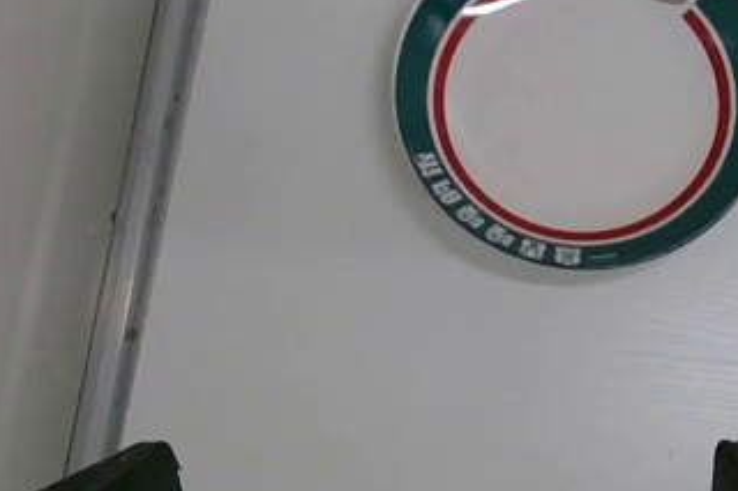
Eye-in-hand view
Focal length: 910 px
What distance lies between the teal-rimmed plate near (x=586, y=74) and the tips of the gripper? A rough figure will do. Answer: 0.39 m
